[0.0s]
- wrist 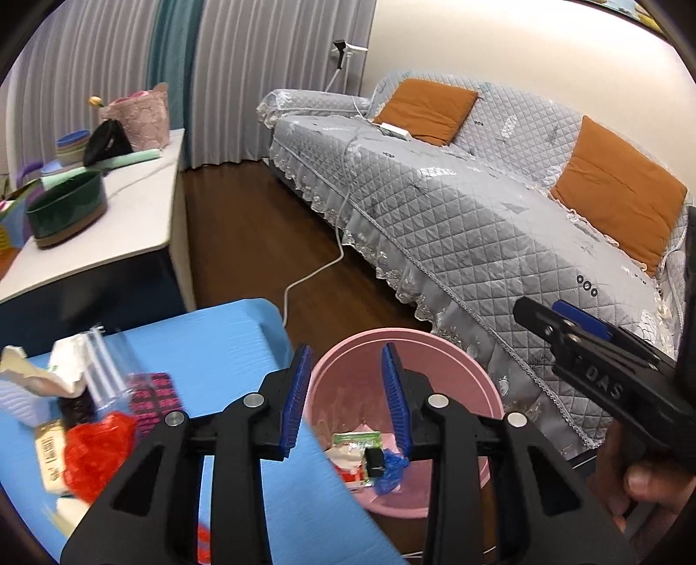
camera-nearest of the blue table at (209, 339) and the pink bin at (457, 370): the blue table
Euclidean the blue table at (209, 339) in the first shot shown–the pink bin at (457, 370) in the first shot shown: 330 mm
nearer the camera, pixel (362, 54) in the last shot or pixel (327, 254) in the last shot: pixel (327, 254) in the last shot
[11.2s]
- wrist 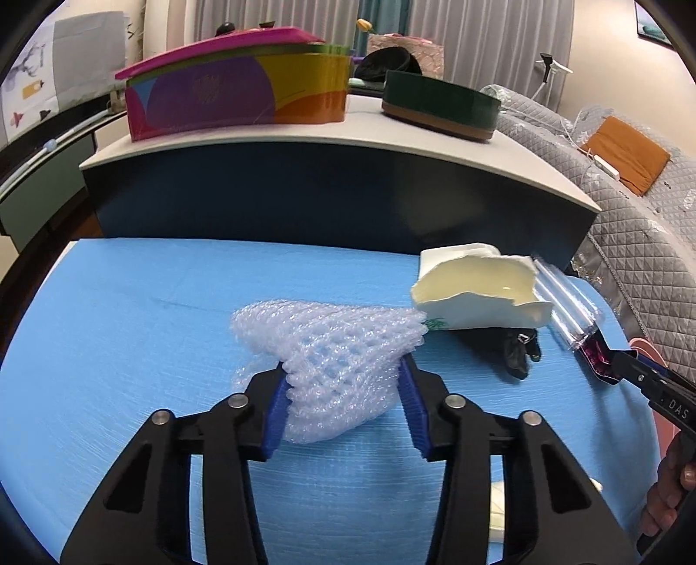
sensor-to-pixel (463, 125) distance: 227 mm
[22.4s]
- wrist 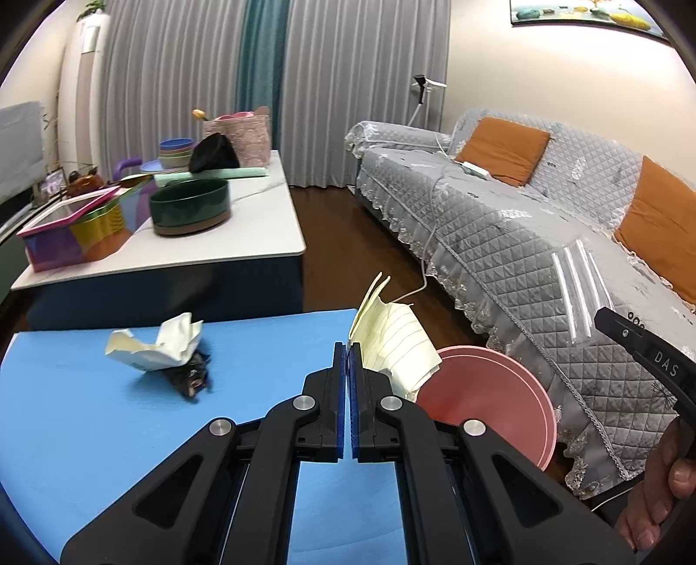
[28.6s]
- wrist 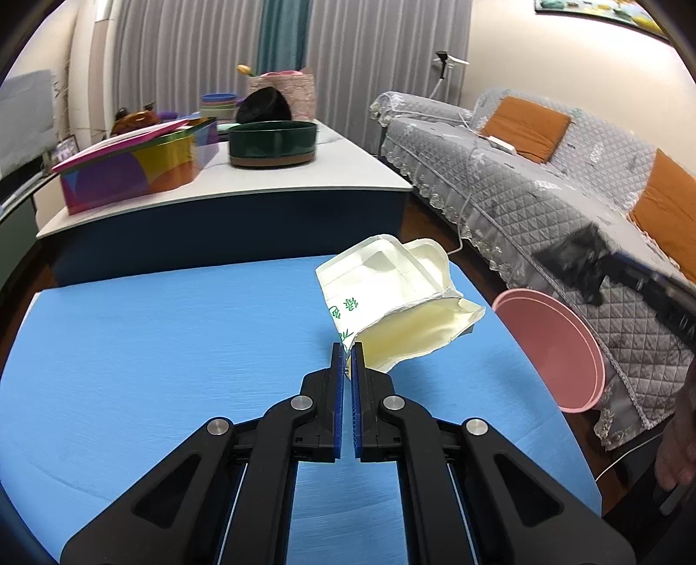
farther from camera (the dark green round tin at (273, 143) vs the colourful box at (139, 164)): the dark green round tin
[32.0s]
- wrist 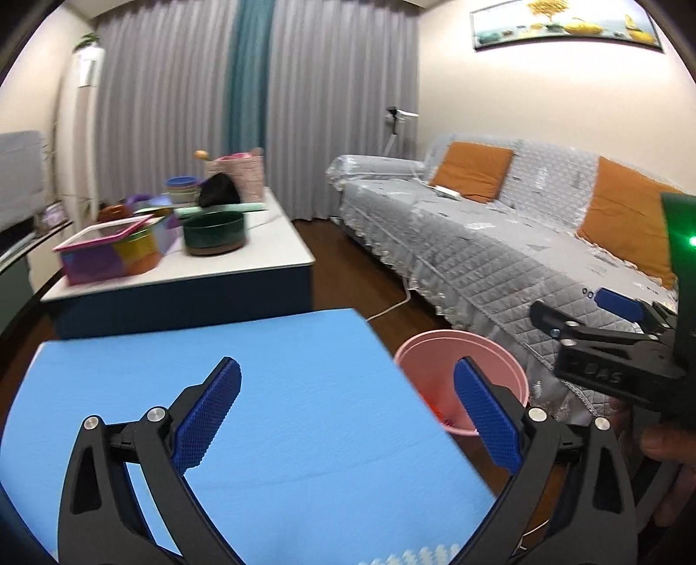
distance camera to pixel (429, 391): 560 mm
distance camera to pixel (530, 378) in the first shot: 434 mm
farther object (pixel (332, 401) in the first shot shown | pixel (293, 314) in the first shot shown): pixel (293, 314) in the first shot shown
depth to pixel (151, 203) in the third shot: 313 mm
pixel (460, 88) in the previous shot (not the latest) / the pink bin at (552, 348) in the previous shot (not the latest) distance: 2384 mm
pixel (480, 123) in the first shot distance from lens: 1001 mm
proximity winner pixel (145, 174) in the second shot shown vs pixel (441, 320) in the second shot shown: pixel (441, 320) in the second shot shown
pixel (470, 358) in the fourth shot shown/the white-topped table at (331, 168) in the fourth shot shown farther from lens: the white-topped table at (331, 168) in the fourth shot shown
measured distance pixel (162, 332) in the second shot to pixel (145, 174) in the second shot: 152 mm
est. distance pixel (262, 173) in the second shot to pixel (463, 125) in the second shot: 207 mm
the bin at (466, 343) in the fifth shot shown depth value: 508 mm
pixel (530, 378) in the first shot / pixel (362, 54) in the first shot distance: 2451 mm
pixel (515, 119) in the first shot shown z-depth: 856 mm
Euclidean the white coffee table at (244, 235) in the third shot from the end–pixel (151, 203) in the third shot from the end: 166 mm
